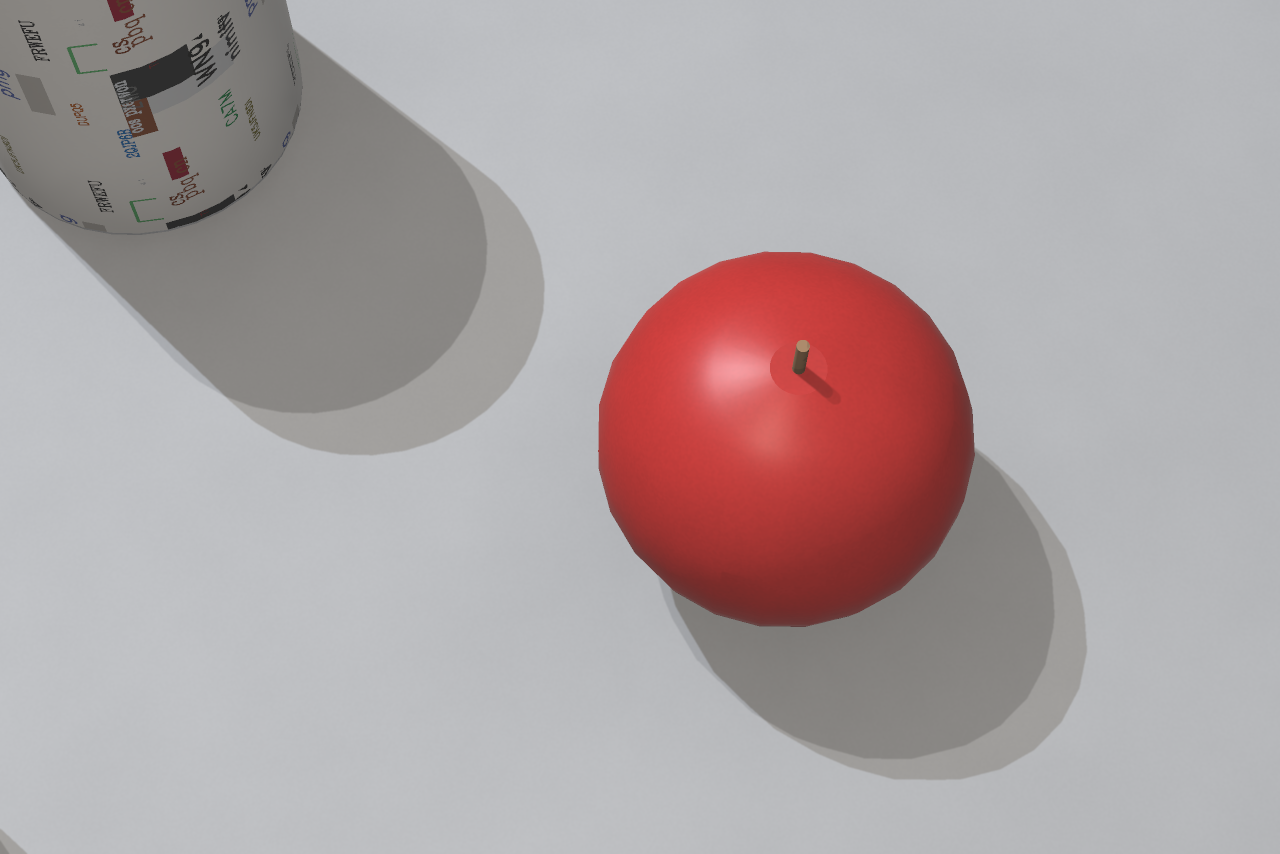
Distance of pixel (x=729, y=515) relative to pixel (x=699, y=279)? Give it in centimeters. No need to be exact. Spell it out.
five centimetres
So how far away from us is pixel (x=897, y=543) in this picture? Give it in centimeters. No need to be exact. Spell it out.
forty-three centimetres
In three-dimensional space, how far apart are pixel (x=978, y=385) and pixel (x=34, y=59)? Give it in centimeters. No need to be exact. Spell it out.
twenty-one centimetres
Give the depth of pixel (x=729, y=515) relative to the camera. Give it in centimeters. No need to be exact. Spell it out.
forty-three centimetres
I'd like the distance from the camera to pixel (x=34, y=59). Give it in centimeters. No need to be exact. Spell it out.
forty-four centimetres
Estimate the real-world distance between pixel (x=737, y=447) and pixel (x=884, y=358). Give it in centimeters. No need to be exact. Spell it out.
three centimetres
